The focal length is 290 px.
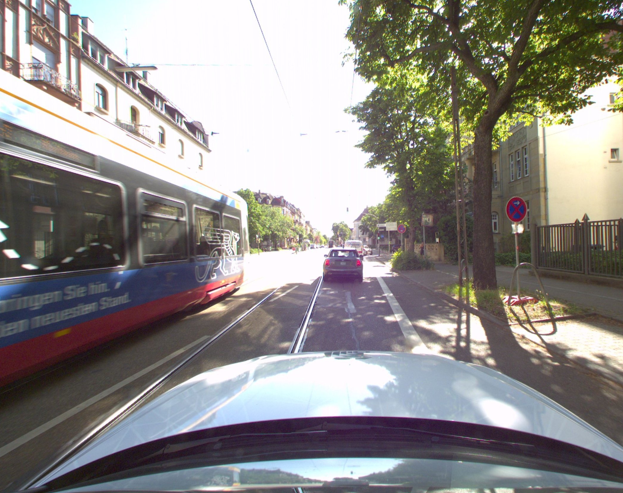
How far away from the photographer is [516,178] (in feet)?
67.3

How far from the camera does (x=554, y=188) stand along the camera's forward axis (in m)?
17.8

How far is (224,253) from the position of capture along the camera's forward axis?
8.40m

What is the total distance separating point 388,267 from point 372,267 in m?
1.20

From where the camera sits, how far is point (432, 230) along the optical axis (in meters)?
24.2

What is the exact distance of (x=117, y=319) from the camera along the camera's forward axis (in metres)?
4.43

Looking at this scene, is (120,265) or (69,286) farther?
(120,265)

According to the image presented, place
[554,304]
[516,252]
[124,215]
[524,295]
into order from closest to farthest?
1. [554,304]
2. [524,295]
3. [124,215]
4. [516,252]

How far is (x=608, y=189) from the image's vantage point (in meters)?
17.5

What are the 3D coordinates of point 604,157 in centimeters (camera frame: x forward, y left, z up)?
(1752, -2016, 602)

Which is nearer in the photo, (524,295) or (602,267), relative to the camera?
(524,295)

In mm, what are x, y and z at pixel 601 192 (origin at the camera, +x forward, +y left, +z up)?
(17560, -19964, 3672)

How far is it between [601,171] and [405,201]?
14381 millimetres

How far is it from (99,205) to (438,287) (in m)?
9.94

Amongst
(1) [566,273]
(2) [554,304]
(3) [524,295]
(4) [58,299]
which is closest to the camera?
(4) [58,299]

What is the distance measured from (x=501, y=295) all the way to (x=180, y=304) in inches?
300

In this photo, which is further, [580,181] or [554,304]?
[580,181]

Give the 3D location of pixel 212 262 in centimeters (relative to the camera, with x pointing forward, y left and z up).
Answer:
(754, 243, -39)

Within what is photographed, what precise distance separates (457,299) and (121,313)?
23.7ft

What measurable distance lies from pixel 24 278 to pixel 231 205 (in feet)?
20.3

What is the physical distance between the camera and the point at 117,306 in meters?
4.44

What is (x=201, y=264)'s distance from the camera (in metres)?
7.03

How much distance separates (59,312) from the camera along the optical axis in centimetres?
357
